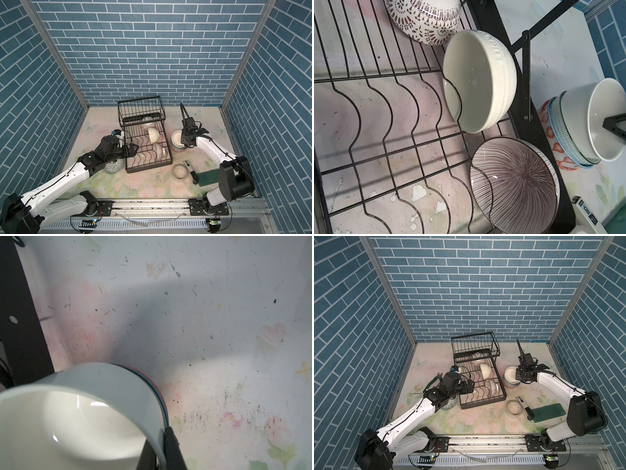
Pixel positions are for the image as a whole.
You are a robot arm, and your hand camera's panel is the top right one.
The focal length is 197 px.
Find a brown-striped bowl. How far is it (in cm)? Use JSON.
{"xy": [514, 185], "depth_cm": 26.7}
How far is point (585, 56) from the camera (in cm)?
57.8
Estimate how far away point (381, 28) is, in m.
0.279
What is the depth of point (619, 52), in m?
0.629
